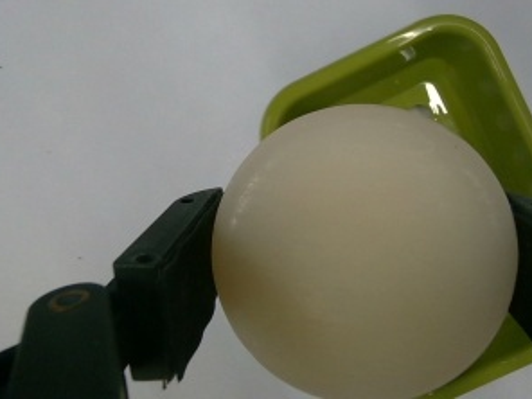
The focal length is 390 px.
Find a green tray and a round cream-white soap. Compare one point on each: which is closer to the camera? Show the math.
Green tray: at (434, 70), depth ≈ 15.9 cm
Round cream-white soap: at (363, 238), depth ≈ 7.3 cm
Comparison: 7.3 < 15.9
Answer: round cream-white soap
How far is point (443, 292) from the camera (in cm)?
7.4
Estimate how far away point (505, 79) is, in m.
0.136
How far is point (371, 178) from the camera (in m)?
0.073
